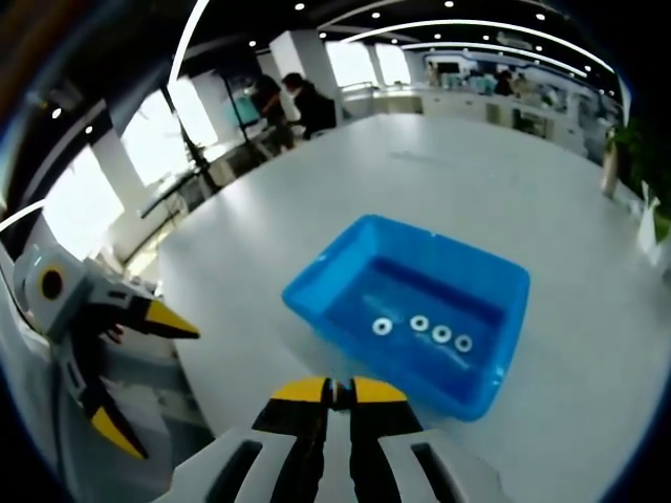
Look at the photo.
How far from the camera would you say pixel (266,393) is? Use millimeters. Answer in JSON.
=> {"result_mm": 172}
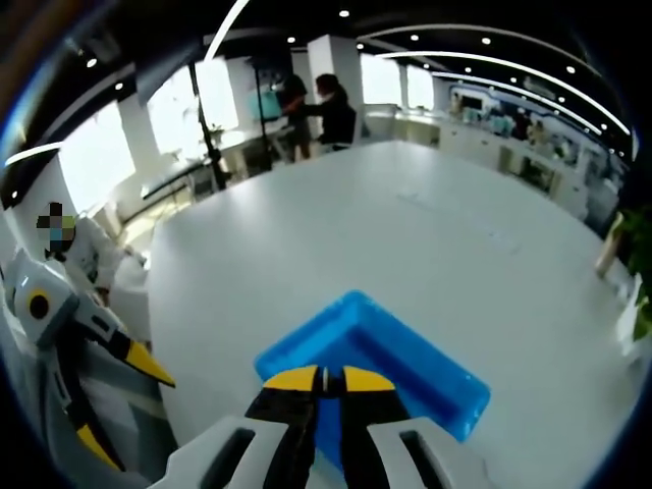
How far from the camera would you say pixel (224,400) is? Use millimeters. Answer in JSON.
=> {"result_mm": 179}
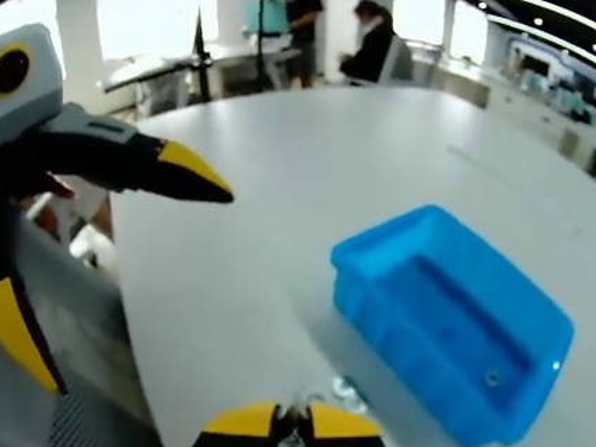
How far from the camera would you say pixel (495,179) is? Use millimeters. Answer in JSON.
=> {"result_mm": 429}
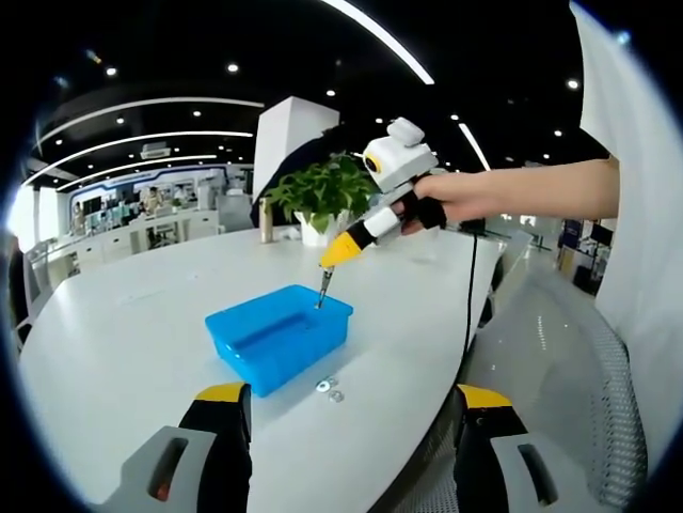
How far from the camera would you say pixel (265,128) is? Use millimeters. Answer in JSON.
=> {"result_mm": 2675}
